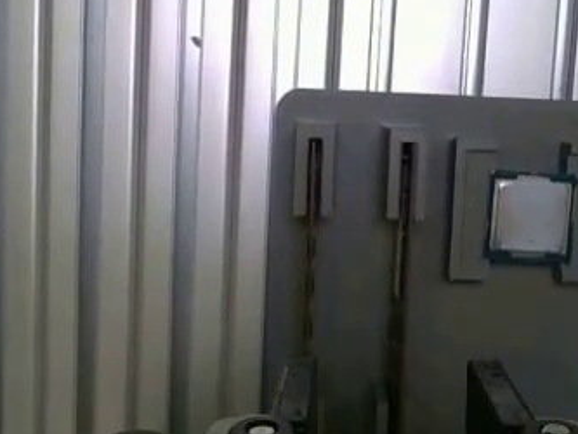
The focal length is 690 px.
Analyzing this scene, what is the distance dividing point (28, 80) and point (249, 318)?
13.6cm

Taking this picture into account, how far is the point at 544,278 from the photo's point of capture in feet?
0.937

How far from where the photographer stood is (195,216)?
29.7cm

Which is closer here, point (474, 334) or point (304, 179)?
point (304, 179)

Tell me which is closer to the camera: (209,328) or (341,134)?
(341,134)

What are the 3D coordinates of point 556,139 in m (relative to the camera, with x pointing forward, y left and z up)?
(0.276, -0.111, 0.032)

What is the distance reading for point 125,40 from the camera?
288 mm

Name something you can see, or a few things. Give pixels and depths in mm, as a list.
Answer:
- grey holder (516, 139): 276 mm
- processor (532, 216): 272 mm
- worktop (49, 203): 299 mm
- ram (398, 271): 283 mm

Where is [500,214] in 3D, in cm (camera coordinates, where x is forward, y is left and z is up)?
(27.2, -8.6, 0.1)

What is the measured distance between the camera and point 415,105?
0.277 m

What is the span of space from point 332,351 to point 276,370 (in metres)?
0.025

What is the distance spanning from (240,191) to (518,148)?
11.8cm

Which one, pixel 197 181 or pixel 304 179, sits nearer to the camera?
pixel 304 179

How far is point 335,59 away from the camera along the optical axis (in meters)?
0.286

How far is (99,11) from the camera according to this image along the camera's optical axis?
287 millimetres

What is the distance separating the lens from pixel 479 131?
27.7 cm

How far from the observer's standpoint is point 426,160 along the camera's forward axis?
0.279 metres

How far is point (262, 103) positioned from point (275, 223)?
51mm
